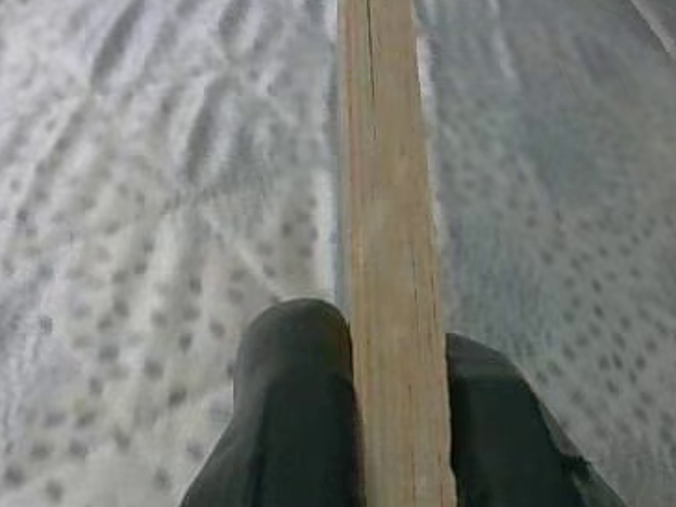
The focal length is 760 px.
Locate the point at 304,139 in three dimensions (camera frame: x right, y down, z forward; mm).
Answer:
(-20, -67, 453)

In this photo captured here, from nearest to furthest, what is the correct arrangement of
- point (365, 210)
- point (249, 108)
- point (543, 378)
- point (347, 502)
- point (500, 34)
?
point (347, 502), point (365, 210), point (543, 378), point (249, 108), point (500, 34)

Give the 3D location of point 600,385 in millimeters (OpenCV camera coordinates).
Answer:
(131, 66, 372)

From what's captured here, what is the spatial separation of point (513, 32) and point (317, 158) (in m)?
0.299

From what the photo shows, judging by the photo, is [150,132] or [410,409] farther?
[150,132]

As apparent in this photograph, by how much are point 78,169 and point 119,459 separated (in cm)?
16.6

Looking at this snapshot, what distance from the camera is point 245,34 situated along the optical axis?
0.521 meters

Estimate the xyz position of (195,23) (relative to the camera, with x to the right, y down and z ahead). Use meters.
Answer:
(-0.095, -0.154, 0.513)

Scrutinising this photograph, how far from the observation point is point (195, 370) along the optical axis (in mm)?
311

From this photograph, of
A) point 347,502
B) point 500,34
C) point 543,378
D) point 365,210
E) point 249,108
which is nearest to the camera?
point 347,502

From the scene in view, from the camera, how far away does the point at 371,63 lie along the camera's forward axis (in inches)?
3.73

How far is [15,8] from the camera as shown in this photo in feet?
1.536

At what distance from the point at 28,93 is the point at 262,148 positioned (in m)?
0.130

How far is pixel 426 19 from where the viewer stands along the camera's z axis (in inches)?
24.51

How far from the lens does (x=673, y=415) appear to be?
373 mm

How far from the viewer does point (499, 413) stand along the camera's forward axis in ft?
0.232

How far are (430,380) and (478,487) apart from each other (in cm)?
1.0

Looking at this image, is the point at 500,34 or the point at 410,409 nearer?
the point at 410,409

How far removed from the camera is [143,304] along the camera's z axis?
1.082 feet

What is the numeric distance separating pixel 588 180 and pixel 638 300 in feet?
0.374

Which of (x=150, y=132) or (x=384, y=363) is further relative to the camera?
(x=150, y=132)

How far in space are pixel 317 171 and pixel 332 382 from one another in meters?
0.368

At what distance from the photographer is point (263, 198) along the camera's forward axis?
1.324 ft
